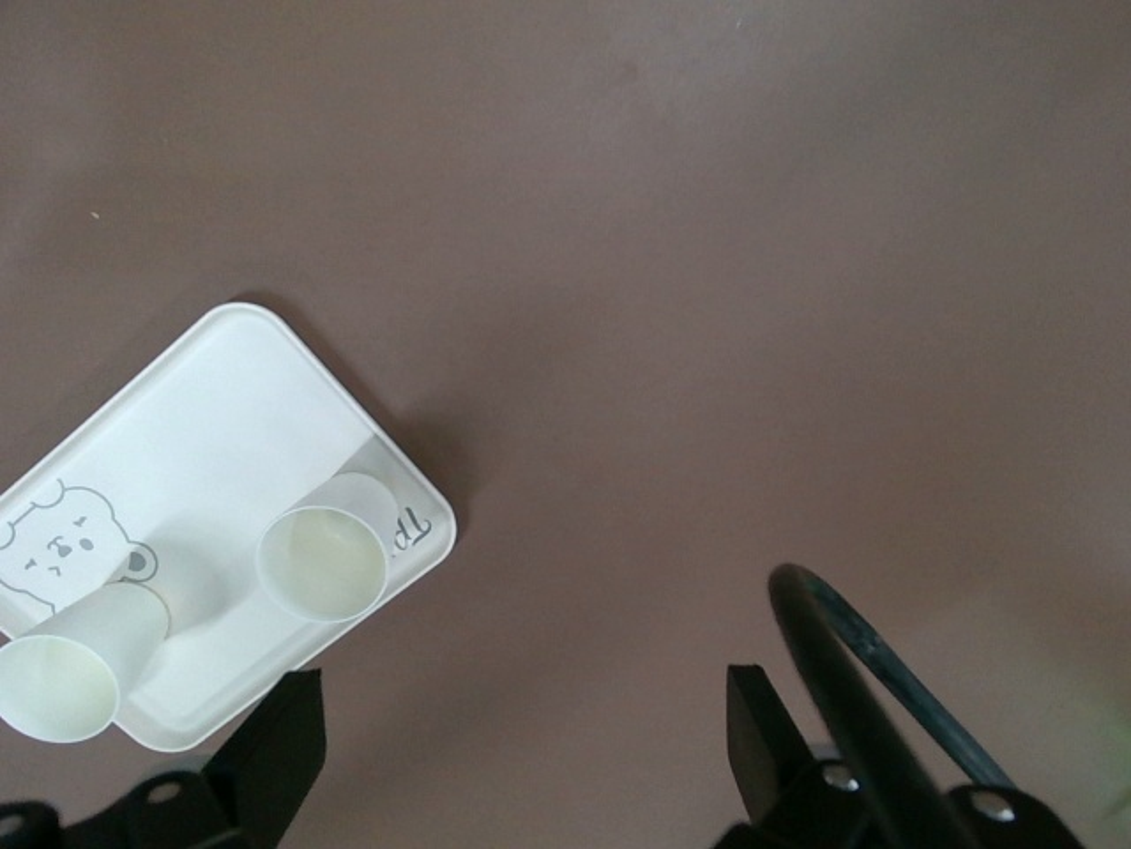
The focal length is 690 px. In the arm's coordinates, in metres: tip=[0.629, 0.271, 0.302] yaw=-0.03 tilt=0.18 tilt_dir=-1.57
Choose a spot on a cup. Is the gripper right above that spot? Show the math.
Cup: pixel (68, 673)
Going straight down, the gripper lands at: (545, 385)
Gap right in the image: about -0.293 m
Gap up in the image: about -0.153 m
Image right, in the arm's axes = (cos(yaw), sin(yaw)) = (cos(-0.03), sin(-0.03)) = (1.000, -0.030)
Image up, in the arm's axes = (-sin(yaw), cos(yaw)) = (0.030, 1.000)
Move = gap right * image right + gap up * image up = -0.293 * (1.000, -0.030) + (-0.153) * (0.030, 1.000) = (-0.298, -0.144) m
Goal = tip + move = (0.629, 0.271) + (-0.298, -0.144) = (0.331, 0.127) m
Distance to move = sqrt((-0.298)^2 + (-0.144)^2) = 0.331 m
Lined up (within 0.02 m)? 0.331 >= 0.02, so no
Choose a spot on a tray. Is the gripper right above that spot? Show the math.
Tray: pixel (159, 494)
Going straight down, the gripper lands at: (545, 385)
Gap right in the image: about -0.265 m
Gap up in the image: about -0.069 m
Image right, in the arm's axes = (cos(yaw), sin(yaw)) = (cos(-0.03), sin(-0.03)) = (1.000, -0.030)
Image up, in the arm's axes = (-sin(yaw), cos(yaw)) = (0.030, 1.000)
Move = gap right * image right + gap up * image up = -0.265 * (1.000, -0.030) + (-0.069) * (0.030, 1.000) = (-0.267, -0.061) m
Goal = tip + move = (0.629, 0.271) + (-0.267, -0.061) = (0.362, 0.210) m
Distance to move = sqrt((-0.267)^2 + (-0.061)^2) = 0.274 m
Lined up (within 0.02 m)? 0.274 >= 0.02, so no
